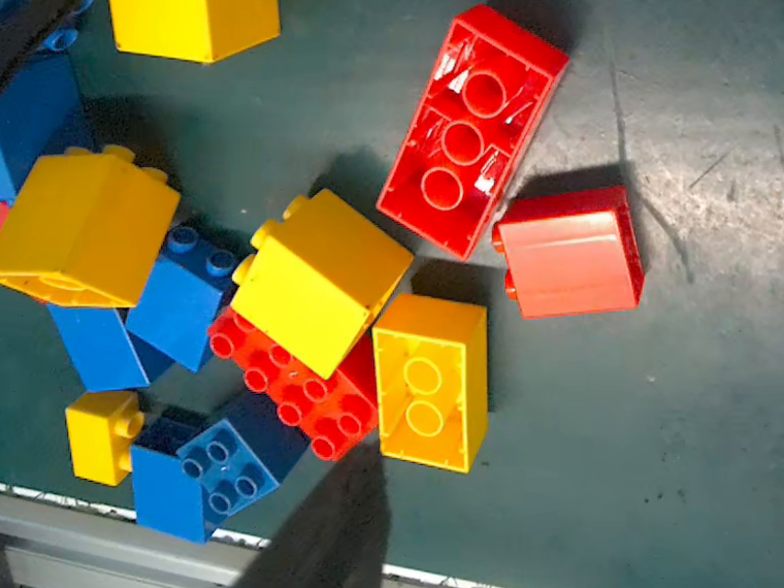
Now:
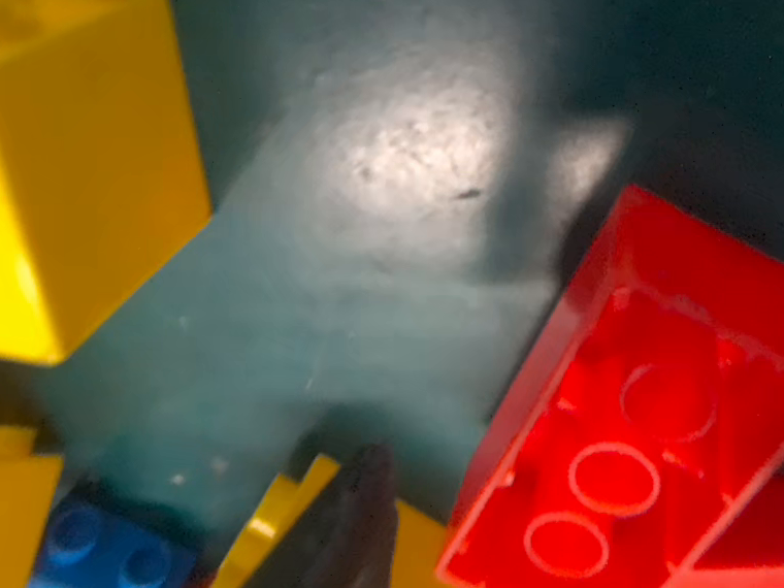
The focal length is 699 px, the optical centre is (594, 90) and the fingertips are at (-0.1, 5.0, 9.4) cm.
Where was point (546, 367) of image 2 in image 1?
[432, 92]
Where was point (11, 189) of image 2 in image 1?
out of view
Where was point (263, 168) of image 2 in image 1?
[307, 8]
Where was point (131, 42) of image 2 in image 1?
out of view
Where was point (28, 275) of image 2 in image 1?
[205, 20]
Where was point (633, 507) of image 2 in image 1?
[472, 160]
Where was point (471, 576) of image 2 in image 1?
[395, 208]
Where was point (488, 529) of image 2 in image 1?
[403, 178]
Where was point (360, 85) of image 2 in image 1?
out of view
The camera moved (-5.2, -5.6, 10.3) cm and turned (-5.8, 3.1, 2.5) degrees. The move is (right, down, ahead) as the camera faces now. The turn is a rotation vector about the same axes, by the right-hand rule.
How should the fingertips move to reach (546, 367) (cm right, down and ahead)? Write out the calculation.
Match in image 1: (432, 92)
Lens distortion: small
With the camera's turn undone = (432, 92) rotated by (5.8, -3.1, -2.5) degrees = (389, 29)
Parallax in y = 29 - 367 = -338 px
Pixels from centre = 29 - 90 = -61 px
Depth = (focal length · move down - pixels from centre · move ahead) / parallax = (699 · (-5.6) - (-61) · 10.3) / (-338) = (-3914.4 - (-628.3)) / (-338) = -3286.1 / (-338) = 9.7 cm
Right of the camera ≈ -0.7 cm
Down from the camera ≈ 3.6 cm
Offset = (right, down, depth) - fingertips = (-0.7, 3.6, 9.7) - (-0.1, 5.0, 9.4) = (-0.6, -1.4, 0.3) cm
If I closed now, would that point be between the fingertips? maybe
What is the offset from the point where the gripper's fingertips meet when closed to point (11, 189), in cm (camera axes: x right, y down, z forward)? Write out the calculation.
Match in image 1: out of view, so can't triangulate
Depth by eye ≈ 8.4 cm
Right of the camera = (x - centre x) · depth / focal length = (11 - 594) · 8.4 / 699 = -7.0 cm
Down from the camera = (y - centre y) · depth / focal length = (189 - 90) · 8.4 / 699 = 1.2 cm
Offset = (right, down, depth) - fingertips = (-7.0, 1.2, 8.4) - (-0.1, 5.0, 9.4) = (-6.9, -3.8, -1.0) cm
If I closed now, would that point be between the fingertips? no
